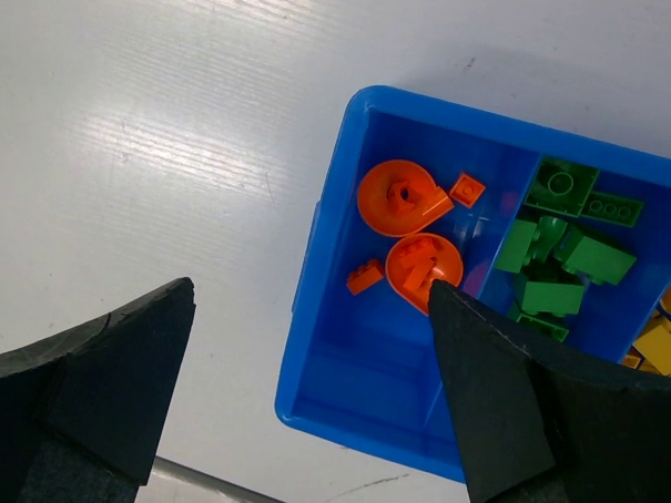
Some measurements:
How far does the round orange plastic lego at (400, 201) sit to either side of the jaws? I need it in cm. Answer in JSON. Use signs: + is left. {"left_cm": -4.9}
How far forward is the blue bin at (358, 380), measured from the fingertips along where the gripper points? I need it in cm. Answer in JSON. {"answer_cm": 3.0}
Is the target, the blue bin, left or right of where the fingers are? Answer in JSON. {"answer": "right"}
